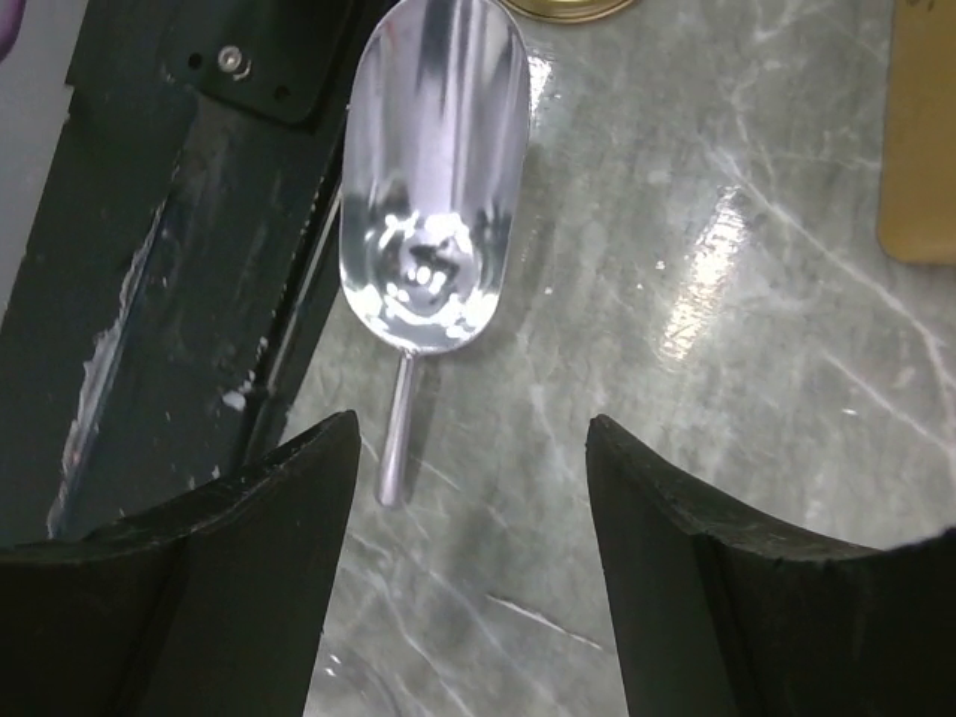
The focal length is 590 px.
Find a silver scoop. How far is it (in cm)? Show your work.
Pixel: (436, 133)
Opposite edges: (341, 239), (505, 262)
Apparent size = sqrt((505 - 341)**2 + (262 - 239)**2) = 166 px
Real size ~ 5.8 cm
Distance from the camera = focal length * real size / apparent size = 590 * 5.8 / 166 = 20.6 cm
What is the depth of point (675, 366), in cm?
22.9
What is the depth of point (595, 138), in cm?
23.0
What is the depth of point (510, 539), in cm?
23.9
